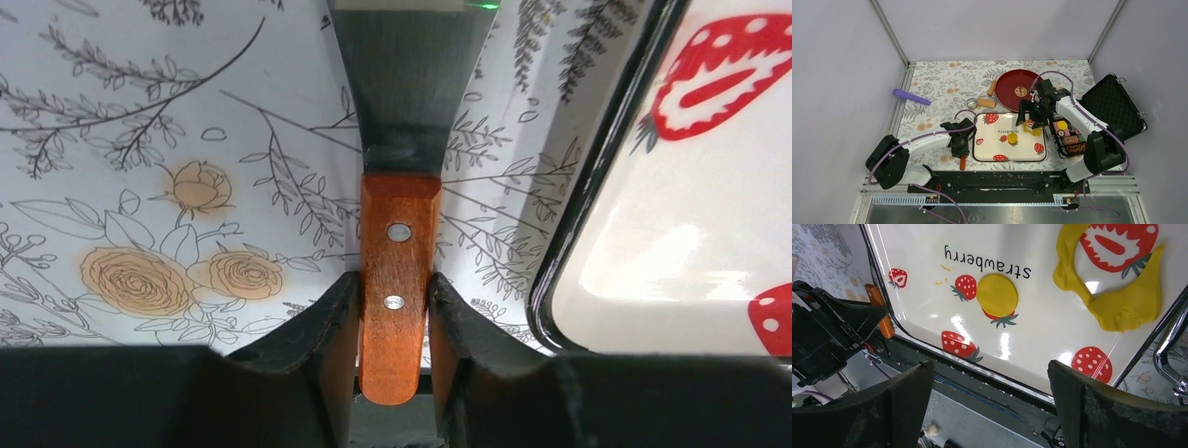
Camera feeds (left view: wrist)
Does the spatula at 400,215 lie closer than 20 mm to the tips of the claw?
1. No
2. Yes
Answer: 1
